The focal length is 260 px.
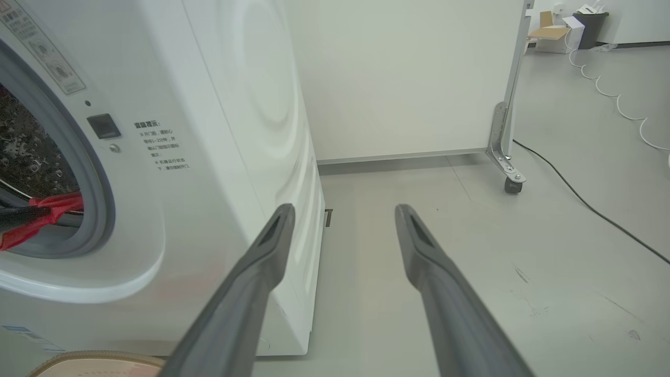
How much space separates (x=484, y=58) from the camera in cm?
70.6

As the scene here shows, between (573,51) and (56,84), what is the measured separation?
3364 mm

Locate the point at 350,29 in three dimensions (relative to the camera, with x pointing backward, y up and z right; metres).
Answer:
(-0.681, 0.473, 0.051)

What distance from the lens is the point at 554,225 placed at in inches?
25.85

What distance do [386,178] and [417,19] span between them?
19.15 inches

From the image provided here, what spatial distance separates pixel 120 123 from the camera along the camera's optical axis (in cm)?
20.3

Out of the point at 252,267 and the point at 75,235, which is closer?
the point at 252,267

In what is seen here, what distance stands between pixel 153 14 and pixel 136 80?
0.05m

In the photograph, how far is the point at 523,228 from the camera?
67.1cm

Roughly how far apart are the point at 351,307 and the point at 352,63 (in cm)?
65.5

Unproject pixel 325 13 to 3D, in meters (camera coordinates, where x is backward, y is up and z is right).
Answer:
(-0.662, 0.502, -0.015)

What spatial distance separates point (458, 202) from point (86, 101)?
0.84m

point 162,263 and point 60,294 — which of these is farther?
point 60,294

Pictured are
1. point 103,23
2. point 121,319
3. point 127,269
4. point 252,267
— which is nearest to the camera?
point 252,267

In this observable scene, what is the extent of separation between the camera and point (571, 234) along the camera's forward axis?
62.7 cm

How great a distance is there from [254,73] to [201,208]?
19.4cm

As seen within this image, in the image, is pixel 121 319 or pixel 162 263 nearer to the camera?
pixel 162 263

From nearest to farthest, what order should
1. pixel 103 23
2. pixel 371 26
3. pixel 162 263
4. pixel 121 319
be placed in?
pixel 103 23
pixel 162 263
pixel 121 319
pixel 371 26

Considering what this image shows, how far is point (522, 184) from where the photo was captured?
0.74 meters

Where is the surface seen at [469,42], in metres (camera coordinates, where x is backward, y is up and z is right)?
(-0.685, 0.448, 0.378)

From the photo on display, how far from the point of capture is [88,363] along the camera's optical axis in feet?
1.31

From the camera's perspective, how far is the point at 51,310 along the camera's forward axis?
398 mm

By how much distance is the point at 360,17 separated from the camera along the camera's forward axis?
66.3 centimetres
